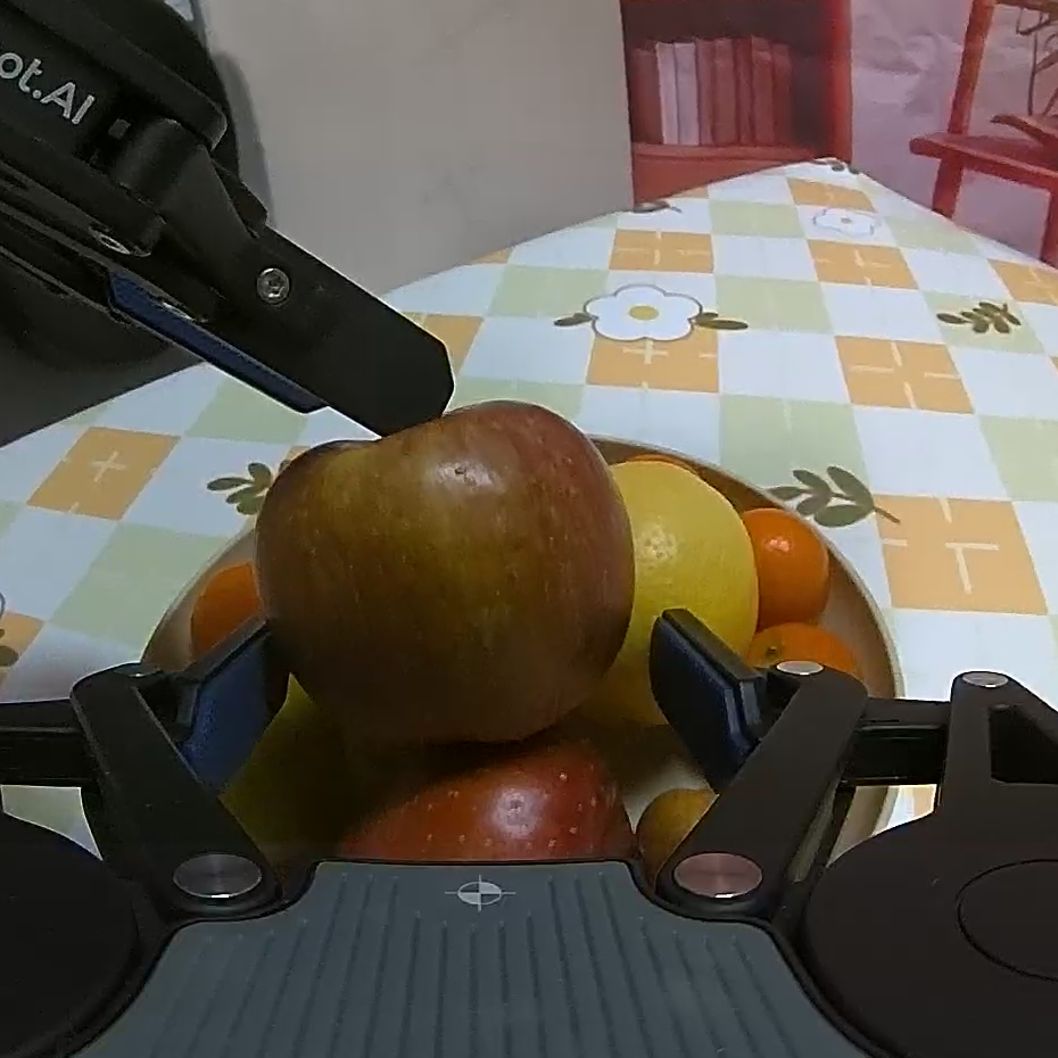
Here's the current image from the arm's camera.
**Question:** Hey, can you tell me if the big russet apple seen at <448, 569> is narrower than 0.09 meters? Reply YES or NO.
**Answer:** YES.

**Question:** quick one: in the image, would the red apple seen at <550, 800> go down or up to get to the big russet apple seen at <448, 569>?
**Answer:** up

